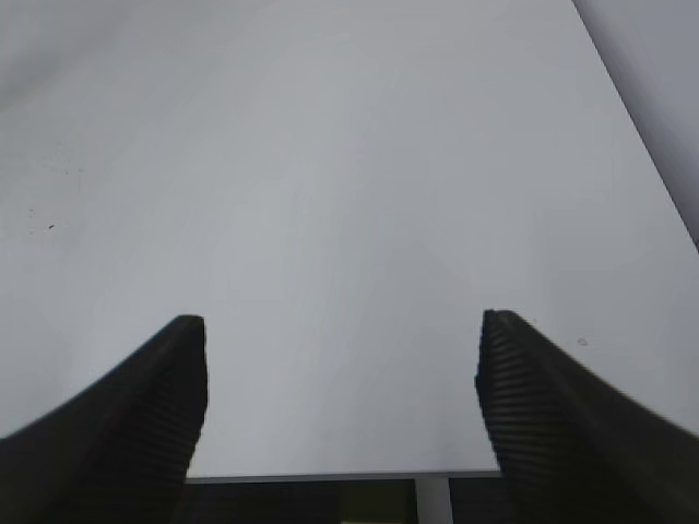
Q: Tell me the distance between the camera and point (518, 211). (Unit: m) Leave out the unit.
A: 0.443
Q: Now find how far point (287, 183) is from point (518, 211). (Unit: m) Leave out the unit.
A: 0.192
Q: Which of point (243, 269) and point (595, 454) is the camera farther from?
A: point (243, 269)
Q: What's the depth to point (287, 183)? (Unit: m) Leave out the unit.
A: 0.447
Q: depth of point (227, 66)
(Unit: m) Leave out the unit.
A: 0.532
Q: Point (524, 261) nearer to the lens than point (370, 421)?
A: no
Q: If you stretched a string from point (227, 66) straight to point (595, 454), how long would it be? (Unit: m) Leave out the unit.
A: 0.526
Q: Point (370, 421) is how far from point (524, 261)? (Unit: m) Leave out the unit.
A: 0.174
